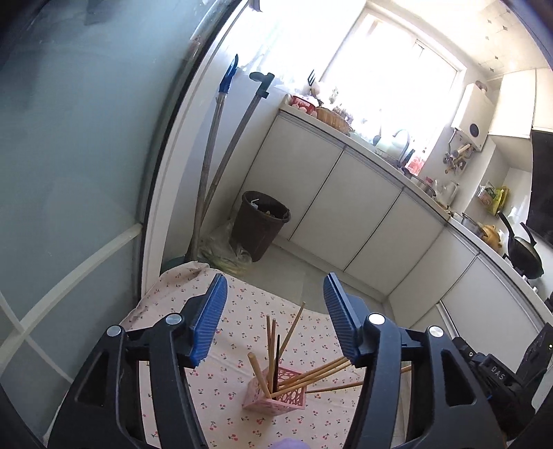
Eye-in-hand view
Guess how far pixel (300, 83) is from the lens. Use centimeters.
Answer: 107.0
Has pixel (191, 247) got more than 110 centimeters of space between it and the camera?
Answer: no
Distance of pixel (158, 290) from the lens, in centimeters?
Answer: 42.7
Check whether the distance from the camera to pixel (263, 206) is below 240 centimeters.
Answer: yes
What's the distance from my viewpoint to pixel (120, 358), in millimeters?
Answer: 49
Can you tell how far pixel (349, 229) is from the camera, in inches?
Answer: 46.5
